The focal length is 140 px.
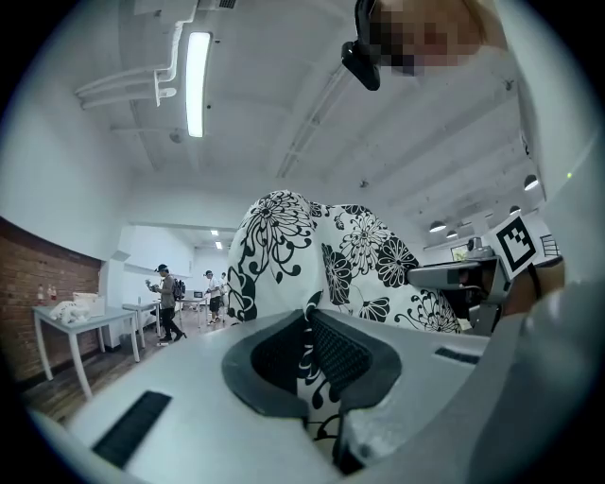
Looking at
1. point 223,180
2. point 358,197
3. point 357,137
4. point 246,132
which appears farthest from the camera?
point 358,197

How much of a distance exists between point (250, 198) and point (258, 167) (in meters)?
0.782

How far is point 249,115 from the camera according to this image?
5.789 ft

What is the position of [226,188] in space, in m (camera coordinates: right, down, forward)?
(-1.880, -1.294, 3.136)

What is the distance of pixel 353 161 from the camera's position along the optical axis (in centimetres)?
309.2

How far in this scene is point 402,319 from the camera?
170mm

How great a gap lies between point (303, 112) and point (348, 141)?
1.215m

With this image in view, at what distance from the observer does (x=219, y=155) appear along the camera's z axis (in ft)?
7.913

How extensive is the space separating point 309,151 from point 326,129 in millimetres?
617

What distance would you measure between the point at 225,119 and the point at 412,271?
2.914 metres

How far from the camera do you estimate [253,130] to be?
2069 mm

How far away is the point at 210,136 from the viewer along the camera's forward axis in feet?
6.344

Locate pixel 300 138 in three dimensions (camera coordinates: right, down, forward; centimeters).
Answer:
(-5.6, -189.4, 229.1)

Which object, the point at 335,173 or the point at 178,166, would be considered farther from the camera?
the point at 335,173

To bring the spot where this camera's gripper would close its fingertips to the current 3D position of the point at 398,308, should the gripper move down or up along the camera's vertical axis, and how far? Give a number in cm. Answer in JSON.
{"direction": "down", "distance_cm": 4.7}

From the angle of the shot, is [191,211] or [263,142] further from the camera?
[191,211]

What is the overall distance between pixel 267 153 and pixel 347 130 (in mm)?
1691

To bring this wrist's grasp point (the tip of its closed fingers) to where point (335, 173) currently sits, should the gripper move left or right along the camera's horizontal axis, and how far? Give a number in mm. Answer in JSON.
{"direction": "right", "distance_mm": 823}

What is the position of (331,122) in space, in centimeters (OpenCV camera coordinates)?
(52.0, -220.3, 216.3)

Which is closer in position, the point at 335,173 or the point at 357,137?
the point at 357,137

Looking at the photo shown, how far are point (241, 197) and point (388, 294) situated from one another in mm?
3682

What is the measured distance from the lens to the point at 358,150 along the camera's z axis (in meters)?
2.816

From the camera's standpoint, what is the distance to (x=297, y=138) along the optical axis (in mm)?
2288

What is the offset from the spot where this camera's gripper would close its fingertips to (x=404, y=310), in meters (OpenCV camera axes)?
(0.141, 0.049, 0.063)

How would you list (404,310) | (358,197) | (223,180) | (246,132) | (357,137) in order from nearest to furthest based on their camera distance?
(404,310), (246,132), (357,137), (223,180), (358,197)

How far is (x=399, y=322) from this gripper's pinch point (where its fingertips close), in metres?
0.159

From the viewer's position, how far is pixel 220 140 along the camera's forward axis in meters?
2.083
